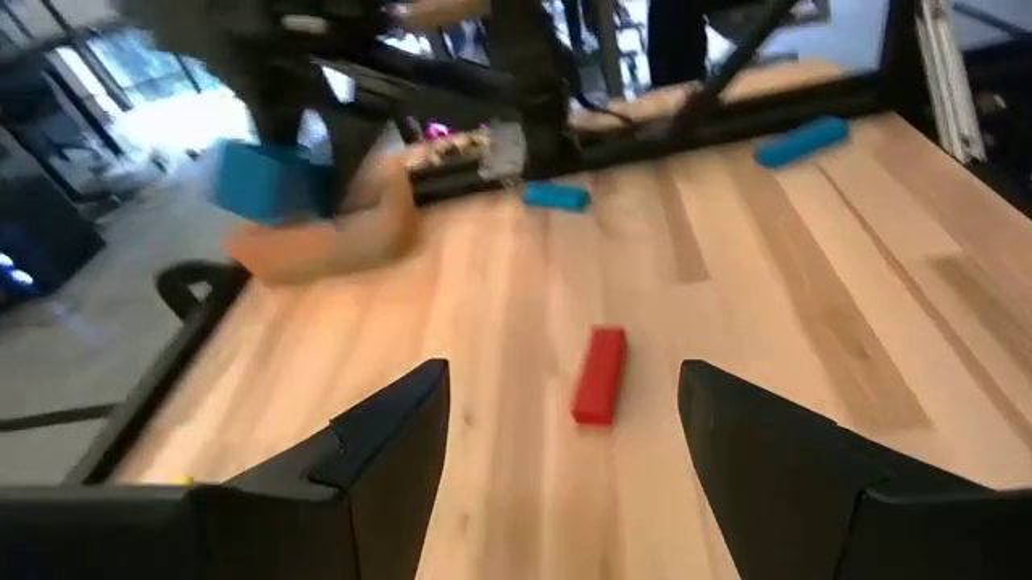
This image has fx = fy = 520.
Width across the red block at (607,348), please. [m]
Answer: 0.028 m
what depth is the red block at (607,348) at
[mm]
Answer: 368 mm
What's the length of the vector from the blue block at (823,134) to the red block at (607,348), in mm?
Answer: 335 mm
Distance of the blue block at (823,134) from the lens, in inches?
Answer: 19.9 in
